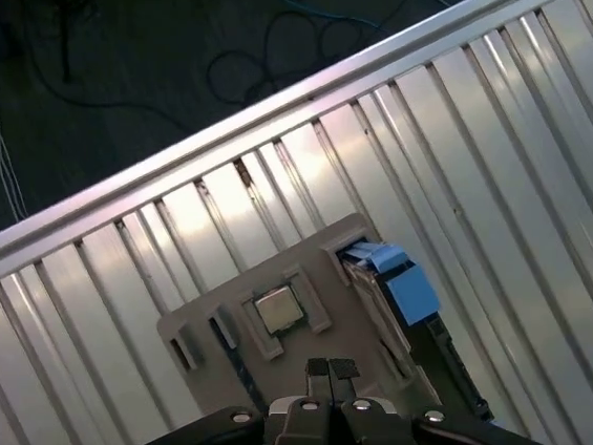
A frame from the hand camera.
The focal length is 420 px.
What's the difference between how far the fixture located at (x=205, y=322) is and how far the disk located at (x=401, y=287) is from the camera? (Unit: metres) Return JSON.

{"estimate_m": 0.15}

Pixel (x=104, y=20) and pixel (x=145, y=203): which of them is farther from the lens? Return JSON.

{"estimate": "pixel (x=104, y=20)"}

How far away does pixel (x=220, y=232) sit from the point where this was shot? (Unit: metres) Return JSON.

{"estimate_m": 0.38}

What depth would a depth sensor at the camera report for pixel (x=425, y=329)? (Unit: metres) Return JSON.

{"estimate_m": 0.22}

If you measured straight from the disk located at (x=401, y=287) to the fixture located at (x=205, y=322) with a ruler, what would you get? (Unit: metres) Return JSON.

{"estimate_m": 0.21}

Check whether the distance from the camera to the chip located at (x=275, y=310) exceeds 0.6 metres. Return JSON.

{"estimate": false}

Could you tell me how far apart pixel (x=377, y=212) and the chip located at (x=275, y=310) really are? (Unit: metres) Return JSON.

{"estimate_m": 0.13}

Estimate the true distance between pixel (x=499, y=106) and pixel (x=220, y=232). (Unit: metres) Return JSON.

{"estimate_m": 0.29}

